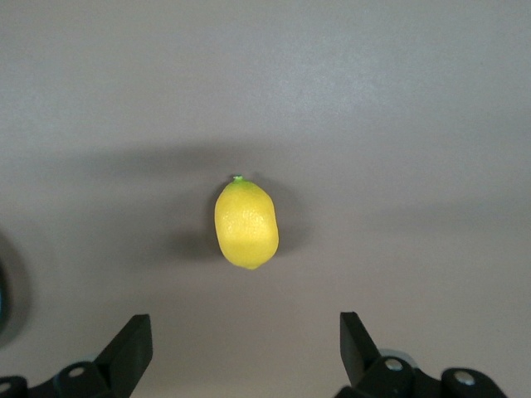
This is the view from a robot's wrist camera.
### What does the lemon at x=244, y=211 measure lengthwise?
94 mm

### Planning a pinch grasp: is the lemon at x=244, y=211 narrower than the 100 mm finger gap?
yes

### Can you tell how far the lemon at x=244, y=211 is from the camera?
292 mm

